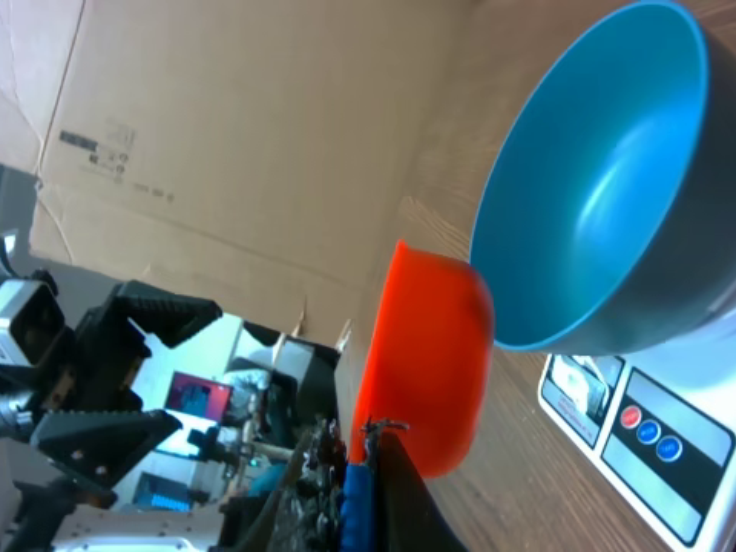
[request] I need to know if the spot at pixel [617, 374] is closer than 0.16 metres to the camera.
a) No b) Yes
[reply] a)
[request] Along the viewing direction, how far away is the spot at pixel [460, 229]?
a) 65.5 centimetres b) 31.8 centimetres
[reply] a)
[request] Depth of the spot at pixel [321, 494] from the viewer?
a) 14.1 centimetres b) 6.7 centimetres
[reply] b)
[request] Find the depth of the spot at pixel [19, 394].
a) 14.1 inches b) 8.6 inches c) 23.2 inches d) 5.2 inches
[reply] a)
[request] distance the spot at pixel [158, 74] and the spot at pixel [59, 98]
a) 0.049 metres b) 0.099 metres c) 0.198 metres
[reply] c)
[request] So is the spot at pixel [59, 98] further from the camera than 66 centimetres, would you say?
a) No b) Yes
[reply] b)
